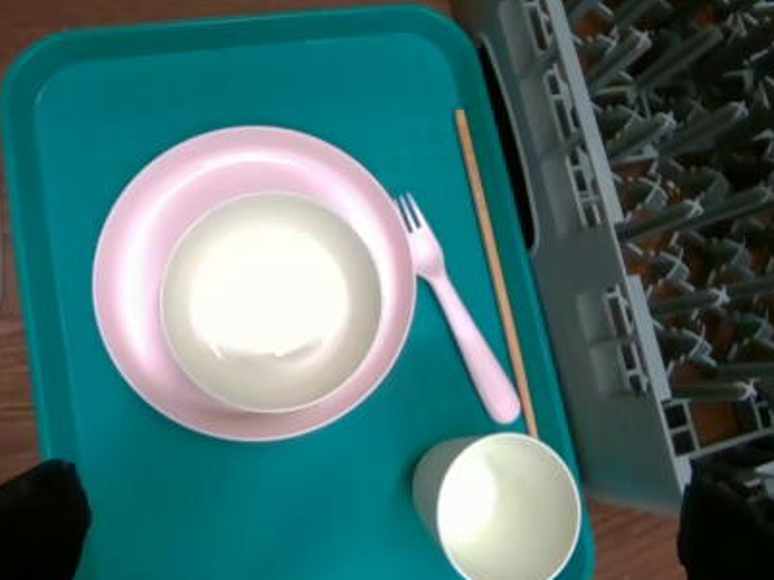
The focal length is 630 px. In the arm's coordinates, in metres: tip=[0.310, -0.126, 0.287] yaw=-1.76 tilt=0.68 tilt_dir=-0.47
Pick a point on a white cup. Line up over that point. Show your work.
White cup: pixel (495, 492)
Where the gripper would land: (277, 421)
Gap right in the picture ~ 0.128 m
Gap up in the picture ~ -0.040 m
Picture right, in the arm's axes = (cos(yaw), sin(yaw)) = (cos(-1.76), sin(-1.76)) = (-0.188, -0.982)
Picture up, in the arm's axes = (-sin(yaw), cos(yaw)) = (0.982, -0.188)
Move = gap right * picture right + gap up * picture up = 0.128 * (-0.188, -0.982) + (-0.040) * (0.982, -0.188) = (-0.063, -0.118) m
Target = tip + move = (0.310, -0.126) + (-0.063, -0.118) = (0.247, -0.244) m
Distance to move = sqrt((-0.063)**2 + (-0.118)**2) = 0.134 m
Already lined up (within 0.02 m)? 0.134 >= 0.02, so no
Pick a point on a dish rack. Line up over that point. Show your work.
Dish rack: pixel (694, 114)
Where the gripper would land: (277, 421)
Gap right in the picture ~ 0.287 m
Gap up in the picture ~ 0.218 m
Picture right, in the arm's axes = (cos(yaw), sin(yaw)) = (cos(-1.76), sin(-1.76)) = (-0.188, -0.982)
Picture up, in the arm's axes = (-sin(yaw), cos(yaw)) = (0.982, -0.188)
Move = gap right * picture right + gap up * picture up = 0.287 * (-0.188, -0.982) + 0.218 * (0.982, -0.188) = (0.160, -0.323) m
Target = tip + move = (0.310, -0.126) + (0.160, -0.323) = (0.470, -0.449) m
Distance to move = sqrt(0.160**2 + (-0.323)**2) = 0.360 m
Already lined up (within 0.02 m)? 0.360 >= 0.02, so no
